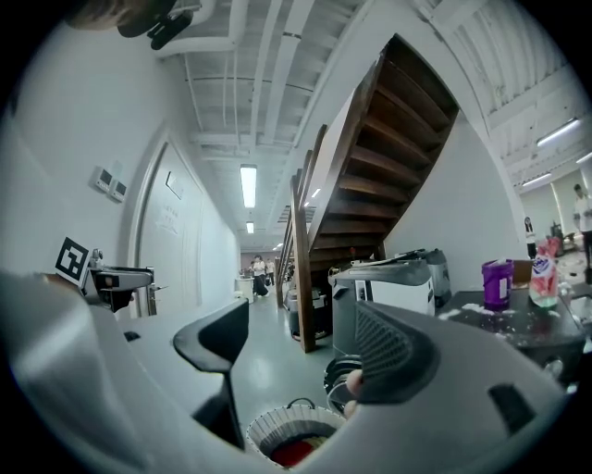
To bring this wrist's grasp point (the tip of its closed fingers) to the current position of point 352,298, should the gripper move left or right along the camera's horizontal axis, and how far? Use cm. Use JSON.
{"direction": "right", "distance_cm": 35.2}

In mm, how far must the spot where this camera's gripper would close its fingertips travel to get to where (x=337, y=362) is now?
729

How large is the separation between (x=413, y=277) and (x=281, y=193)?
2430mm

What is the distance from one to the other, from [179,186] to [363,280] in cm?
164.5

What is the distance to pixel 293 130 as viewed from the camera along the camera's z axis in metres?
1.392

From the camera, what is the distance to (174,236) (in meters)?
0.954

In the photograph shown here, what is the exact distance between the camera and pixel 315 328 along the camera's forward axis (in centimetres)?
179.9

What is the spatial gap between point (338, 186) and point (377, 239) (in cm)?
140.4

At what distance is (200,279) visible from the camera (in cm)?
140.8

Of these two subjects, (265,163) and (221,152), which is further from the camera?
(265,163)

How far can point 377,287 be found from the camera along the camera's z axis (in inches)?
27.72

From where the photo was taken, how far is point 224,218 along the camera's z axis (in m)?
2.961

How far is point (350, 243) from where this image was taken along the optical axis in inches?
74.96

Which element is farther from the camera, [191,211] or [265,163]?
[265,163]

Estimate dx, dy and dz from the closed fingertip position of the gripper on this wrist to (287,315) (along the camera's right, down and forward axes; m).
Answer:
(-0.277, 1.739, 2.764)

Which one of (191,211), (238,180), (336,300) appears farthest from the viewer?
(238,180)

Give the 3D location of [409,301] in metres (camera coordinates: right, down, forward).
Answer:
(0.570, 0.347, 0.581)

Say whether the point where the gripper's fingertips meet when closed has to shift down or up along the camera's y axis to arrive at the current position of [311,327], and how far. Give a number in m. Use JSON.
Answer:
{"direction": "down", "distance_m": 1.074}

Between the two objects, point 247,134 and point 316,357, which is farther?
point 316,357

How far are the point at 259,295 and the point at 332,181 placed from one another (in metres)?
4.425

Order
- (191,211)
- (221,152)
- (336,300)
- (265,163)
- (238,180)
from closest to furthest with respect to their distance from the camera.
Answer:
(336,300), (191,211), (221,152), (265,163), (238,180)

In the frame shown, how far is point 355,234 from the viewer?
1.940 meters

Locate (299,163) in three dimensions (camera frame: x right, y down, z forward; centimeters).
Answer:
(-0.9, -91.1, 167.0)

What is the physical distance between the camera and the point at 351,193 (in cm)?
133.0

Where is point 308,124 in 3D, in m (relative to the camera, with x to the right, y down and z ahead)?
(0.079, -1.022, 1.099)

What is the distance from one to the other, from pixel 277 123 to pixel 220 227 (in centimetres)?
219.8

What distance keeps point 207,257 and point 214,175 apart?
4.460ft
